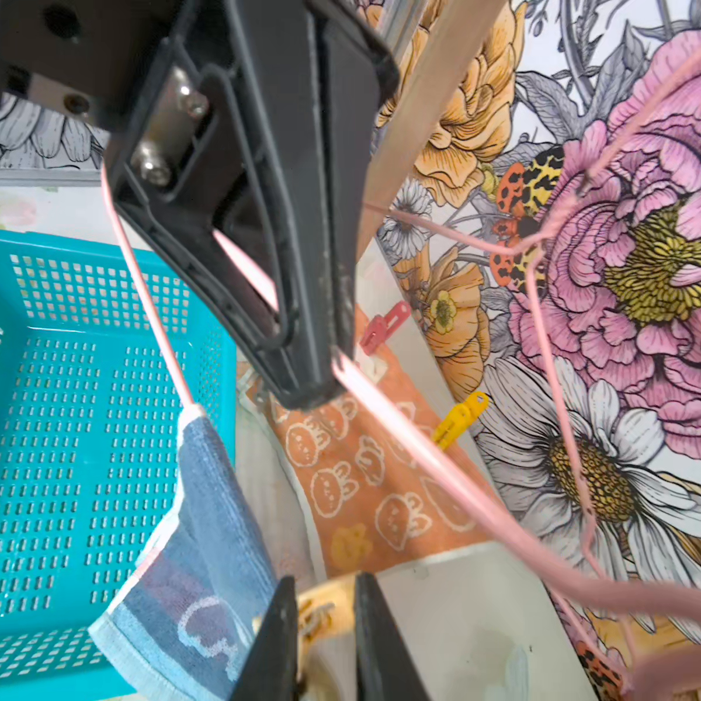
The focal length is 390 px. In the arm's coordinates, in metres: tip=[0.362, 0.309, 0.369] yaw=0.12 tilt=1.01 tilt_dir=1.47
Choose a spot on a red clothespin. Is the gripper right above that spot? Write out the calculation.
Red clothespin: pixel (381, 327)
Where the gripper would land: (329, 590)
Error right in the picture ≈ 0.073 m
Error up in the picture ≈ 0.153 m
Picture right, in the arm's axes = (cos(yaw), sin(yaw)) = (cos(0.12), sin(0.12)) = (0.993, 0.120)
Picture up, in the arm's axes = (-sin(yaw), cos(yaw)) = (-0.120, 0.993)
Move = error right × picture right + error up × picture up = 0.073 × (0.993, 0.120) + 0.153 × (-0.120, 0.993) = (0.054, 0.161) m
Target = tip + move = (0.362, 0.309) + (0.054, 0.161) = (0.416, 0.470) m
Length of the move = √(0.054² + 0.161²) = 0.170 m
Lined up (within 0.02 m)? 0.170 ≥ 0.02, so no
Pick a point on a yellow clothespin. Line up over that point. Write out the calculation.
Yellow clothespin: pixel (462, 415)
Where the gripper would land: (329, 590)
Error right in the picture ≈ 0.123 m
Error up in the picture ≈ 0.097 m
Picture right, in the arm's axes = (cos(yaw), sin(yaw)) = (cos(0.12), sin(0.12)) = (0.993, 0.120)
Picture up, in the arm's axes = (-sin(yaw), cos(yaw)) = (-0.120, 0.993)
Move = error right × picture right + error up × picture up = 0.123 × (0.993, 0.120) + 0.097 × (-0.120, 0.993) = (0.110, 0.111) m
Target = tip + move = (0.362, 0.309) + (0.110, 0.111) = (0.472, 0.420) m
Length of the move = √(0.110² + 0.111²) = 0.156 m
Lined up to begin with (within 0.02 m)? 0.156 ≥ 0.02, so no
